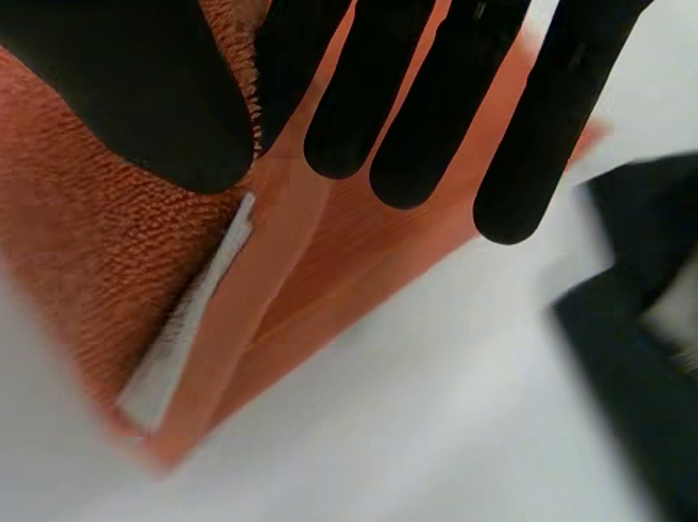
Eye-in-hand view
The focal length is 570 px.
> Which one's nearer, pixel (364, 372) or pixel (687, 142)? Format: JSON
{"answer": "pixel (364, 372)"}
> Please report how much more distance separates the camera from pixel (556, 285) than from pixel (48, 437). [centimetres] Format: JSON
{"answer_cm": 11.0}
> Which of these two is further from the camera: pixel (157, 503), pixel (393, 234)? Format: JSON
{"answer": "pixel (393, 234)"}
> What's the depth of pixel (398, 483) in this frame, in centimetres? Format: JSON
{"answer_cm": 20.6}
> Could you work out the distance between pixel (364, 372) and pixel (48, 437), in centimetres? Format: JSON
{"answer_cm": 10.3}
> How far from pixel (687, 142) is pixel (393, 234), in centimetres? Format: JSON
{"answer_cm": 24.7}
